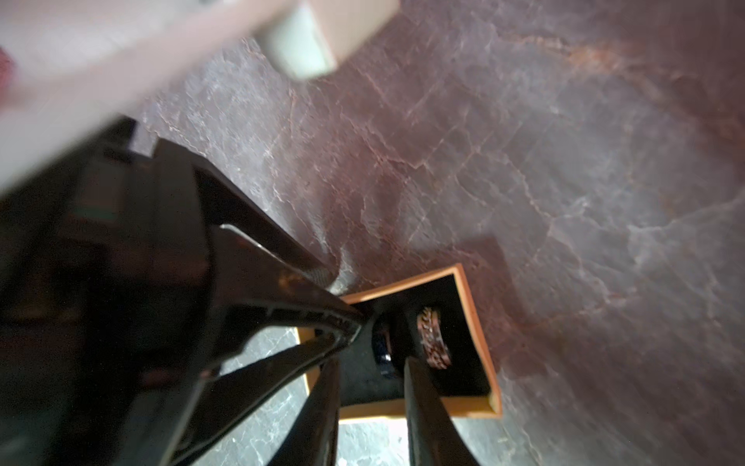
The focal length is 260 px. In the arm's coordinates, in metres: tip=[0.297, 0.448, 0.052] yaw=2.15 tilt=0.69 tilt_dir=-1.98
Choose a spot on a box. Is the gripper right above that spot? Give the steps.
Box: at (466, 382)
Spot straight below the gripper: (386, 359)
Gap right in the image ≈ 0.032 m
Gap up in the image ≈ -0.006 m
Image right, in the arm's axes = (cos(yaw), sin(yaw)) = (cos(2.15), sin(2.15)) = (-0.547, 0.837)
Image up, in the arm's axes = (-sin(yaw), cos(yaw)) = (-0.837, -0.547)
Move = gap right * image right + gap up * image up = 0.032 * (-0.547, 0.837) + (-0.006) * (-0.837, -0.547) = (-0.012, 0.030) m
Goal = tip + move = (0.297, 0.448) + (-0.012, 0.030) = (0.285, 0.478) m
Distance to move = sqrt((-0.012)^2 + 0.030^2) = 0.032 m
Lined up (within 0.02 m)? 0.032 >= 0.02, so no
